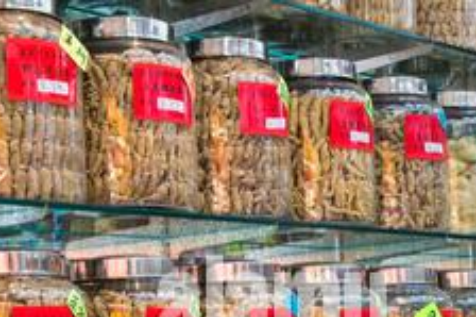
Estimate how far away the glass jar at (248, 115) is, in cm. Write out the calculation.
Endpoints: (237, 35), (250, 216)
Actual size ≈ 25.3 cm
Size in pixels = √((250 − 237)² + (216 − 35)²) = 181 px
Focal length ≈ 1450 px
Distance from the camera = focal length × actual size / size in pixels = 1450 × 25.3 / 181 = 202.7 cm
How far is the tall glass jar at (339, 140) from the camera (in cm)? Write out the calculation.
Endpoints: (328, 57), (337, 222)
Actual size ≈ 24.9 cm
Size in pixels = √((337 − 328)² + (222 − 57)²) = 165 px
Distance from the camera = focal length × actual size / size in pixels = 1450 × 24.9 / 165 = 218.8 cm
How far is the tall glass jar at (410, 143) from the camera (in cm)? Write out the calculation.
Endpoints: (405, 75), (417, 229)
Actual size ≈ 25.2 cm
Size in pixels = √((417 − 405)² + (229 − 75)²) = 154 px
Distance from the camera = focal length × actual size / size in pixels = 1450 × 25.2 / 154 = 237.3 cm
